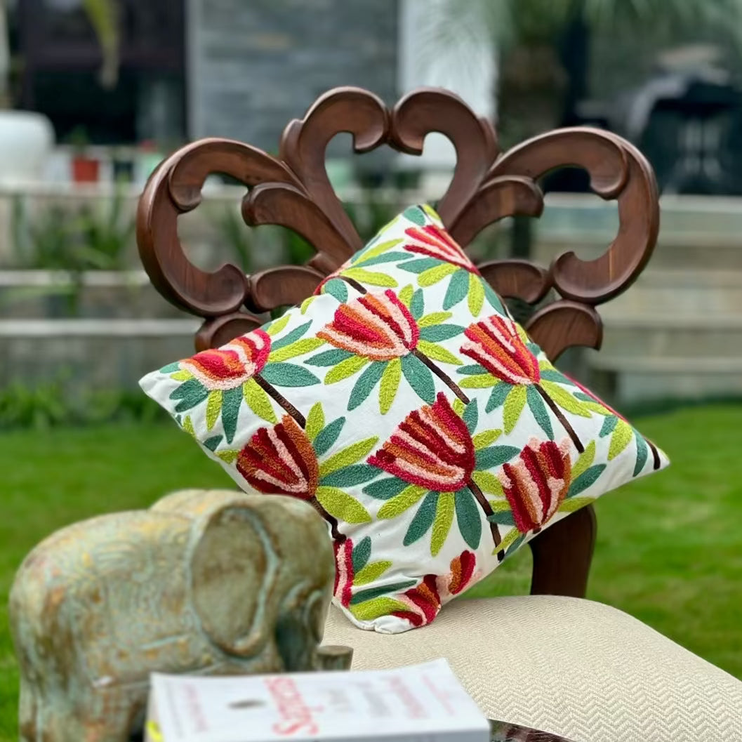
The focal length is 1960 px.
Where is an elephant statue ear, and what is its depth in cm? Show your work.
Location: (234, 577)
Opposite edges: (232, 503), (236, 654)
Size in pixels = sqrt((236 - 232)^2 + (654 - 503)^2) = 151 px
Physical size: about 11.2 cm
Depth = focal length * physical size / size in pixels = 1960 * 11.2 / 151 = 145.4 cm
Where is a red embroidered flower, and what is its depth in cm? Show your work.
Location: (429, 449)
Opposite edges: (368, 458), (472, 443)
Size in pixels = sqrt((472 - 368)^2 + (458 - 443)^2) = 105 px
Physical size: about 10.9 cm
Depth = focal length * physical size / size in pixels = 1960 * 10.9 / 105 = 203.5 cm
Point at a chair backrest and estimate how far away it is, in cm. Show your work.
Location: (459, 210)
Opposite edges: (155, 173), (626, 288)
Size in pixels = sqrt((626 - 155)^2 + (288 - 173)^2) = 485 px
Physical size: about 56.3 cm
Depth = focal length * physical size / size in pixels = 1960 * 56.3 / 485 = 227.5 cm
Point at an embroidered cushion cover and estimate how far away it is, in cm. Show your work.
Location: (403, 421)
Opposite edges: (151, 373), (663, 466)
Size in pixels = sqrt((663 - 151)^2 + (466 - 373)^2) = 520 px
Physical size: about 53.9 cm
Depth = focal length * physical size / size in pixels = 1960 * 53.9 / 520 = 203.2 cm
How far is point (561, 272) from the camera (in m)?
2.30
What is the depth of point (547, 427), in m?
2.05
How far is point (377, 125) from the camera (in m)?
2.30
